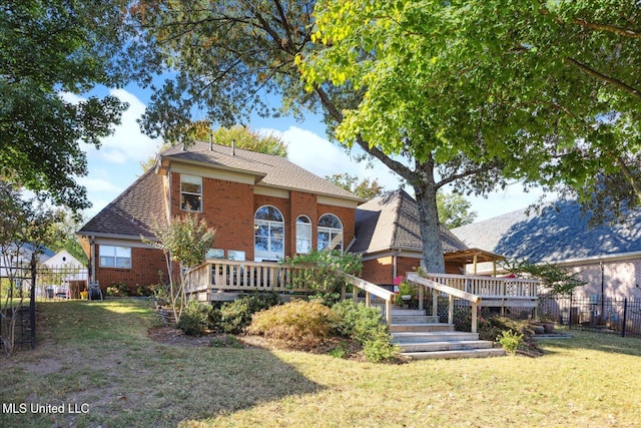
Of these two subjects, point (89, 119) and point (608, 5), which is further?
point (89, 119)

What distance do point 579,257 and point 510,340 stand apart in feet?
41.1

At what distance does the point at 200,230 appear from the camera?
434 inches

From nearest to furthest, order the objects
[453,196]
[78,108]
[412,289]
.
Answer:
[412,289], [78,108], [453,196]

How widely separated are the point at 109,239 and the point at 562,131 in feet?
57.3

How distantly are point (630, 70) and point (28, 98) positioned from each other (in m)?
14.2

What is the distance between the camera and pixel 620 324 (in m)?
16.9

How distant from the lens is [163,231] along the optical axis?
11047mm

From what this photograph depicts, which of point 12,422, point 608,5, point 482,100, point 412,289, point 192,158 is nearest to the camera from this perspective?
point 12,422

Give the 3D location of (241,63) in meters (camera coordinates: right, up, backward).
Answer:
(-2.87, 5.49, -14.42)

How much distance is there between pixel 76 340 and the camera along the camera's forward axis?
27.1 ft

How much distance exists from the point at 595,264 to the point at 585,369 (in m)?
13.2

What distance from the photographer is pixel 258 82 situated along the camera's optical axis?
15.0m

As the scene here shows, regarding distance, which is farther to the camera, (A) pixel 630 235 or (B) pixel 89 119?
(A) pixel 630 235

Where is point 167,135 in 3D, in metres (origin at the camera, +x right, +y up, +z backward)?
(-5.16, 2.64, -13.32)

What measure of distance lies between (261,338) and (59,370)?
13.6ft

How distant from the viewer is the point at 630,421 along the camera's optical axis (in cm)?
544

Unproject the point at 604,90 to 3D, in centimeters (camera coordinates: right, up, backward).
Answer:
(540, 234, -750)

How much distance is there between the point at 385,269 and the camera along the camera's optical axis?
68.0 feet

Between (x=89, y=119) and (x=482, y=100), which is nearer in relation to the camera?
(x=482, y=100)

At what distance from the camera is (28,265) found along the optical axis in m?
9.66

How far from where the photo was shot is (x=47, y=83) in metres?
14.1

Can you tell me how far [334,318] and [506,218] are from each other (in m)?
22.6
